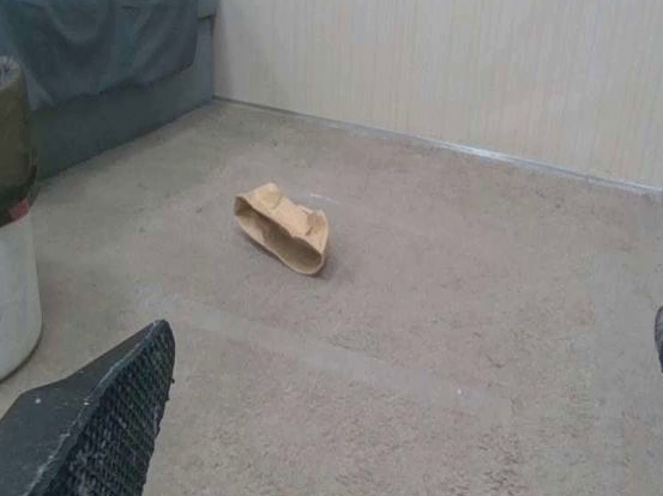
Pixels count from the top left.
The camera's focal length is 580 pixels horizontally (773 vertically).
Less than 1 metre from the camera: is that where point [381, 121] is?
=> No.
Compute the depth of point [242, 199] in camera coordinates. Measure in m. No need to be exact. Digits only.
=> 1.03
Which lies at the greater depth: point [637, 357] or point [276, 4]?
=> point [276, 4]
